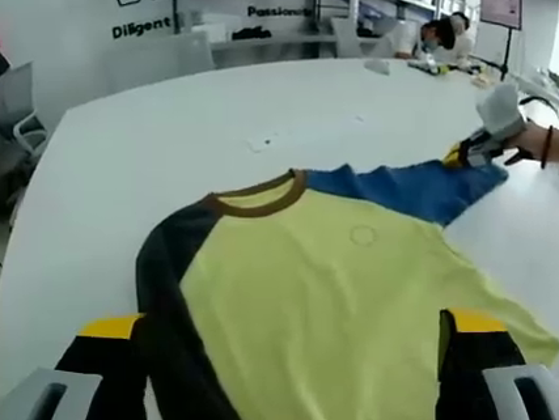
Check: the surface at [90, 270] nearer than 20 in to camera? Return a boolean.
True
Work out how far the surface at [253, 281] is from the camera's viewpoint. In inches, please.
7.9 in
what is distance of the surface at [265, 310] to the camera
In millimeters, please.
185 mm
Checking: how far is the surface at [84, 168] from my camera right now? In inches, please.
15.9 in
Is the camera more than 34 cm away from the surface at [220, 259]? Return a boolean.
False
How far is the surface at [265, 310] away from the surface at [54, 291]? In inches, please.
11.8 in
